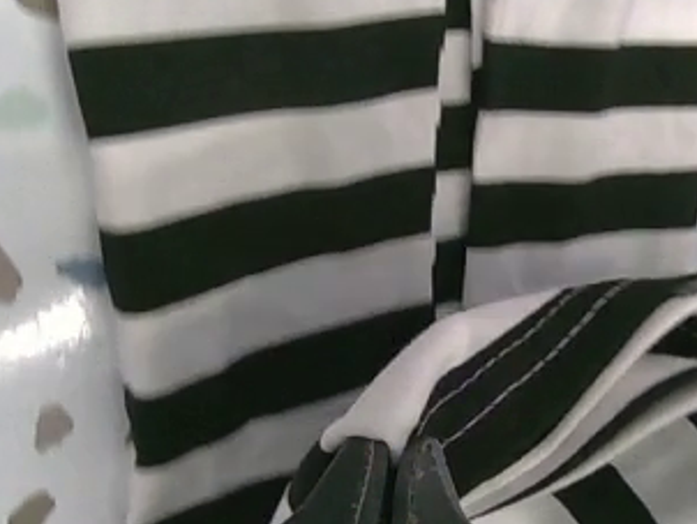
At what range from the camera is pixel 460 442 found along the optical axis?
5.89 inches

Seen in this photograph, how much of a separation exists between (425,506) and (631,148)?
7.76 inches

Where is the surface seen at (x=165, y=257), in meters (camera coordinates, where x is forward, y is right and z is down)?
(0.214, -0.042, -0.001)

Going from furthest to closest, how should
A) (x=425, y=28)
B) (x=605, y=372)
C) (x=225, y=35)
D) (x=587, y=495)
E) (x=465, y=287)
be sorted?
(x=465, y=287) > (x=425, y=28) > (x=225, y=35) > (x=587, y=495) > (x=605, y=372)

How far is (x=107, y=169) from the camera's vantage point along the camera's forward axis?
206 mm

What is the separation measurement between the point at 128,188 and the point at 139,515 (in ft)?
0.263

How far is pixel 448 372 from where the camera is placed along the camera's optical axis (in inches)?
6.12

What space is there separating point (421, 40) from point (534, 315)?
9.8cm

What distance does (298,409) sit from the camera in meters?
0.239

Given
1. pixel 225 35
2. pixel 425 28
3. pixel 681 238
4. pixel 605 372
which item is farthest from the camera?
pixel 681 238

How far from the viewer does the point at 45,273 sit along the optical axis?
0.209 m

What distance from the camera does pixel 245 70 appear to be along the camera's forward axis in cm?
21.6

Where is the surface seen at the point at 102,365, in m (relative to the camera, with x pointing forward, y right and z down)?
(0.219, -0.058, 0.025)

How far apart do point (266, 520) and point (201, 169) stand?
0.094 m

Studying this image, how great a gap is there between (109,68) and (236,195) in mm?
41

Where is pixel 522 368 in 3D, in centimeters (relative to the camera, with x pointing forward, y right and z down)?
(15.8, 3.1, 1.9)

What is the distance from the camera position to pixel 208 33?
0.692ft

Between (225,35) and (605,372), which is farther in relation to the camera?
(225,35)

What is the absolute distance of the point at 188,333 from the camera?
221 mm

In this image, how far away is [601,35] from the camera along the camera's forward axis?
0.257m

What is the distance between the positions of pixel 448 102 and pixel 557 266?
0.063m

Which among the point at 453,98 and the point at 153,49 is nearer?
the point at 153,49

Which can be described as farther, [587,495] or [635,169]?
[635,169]
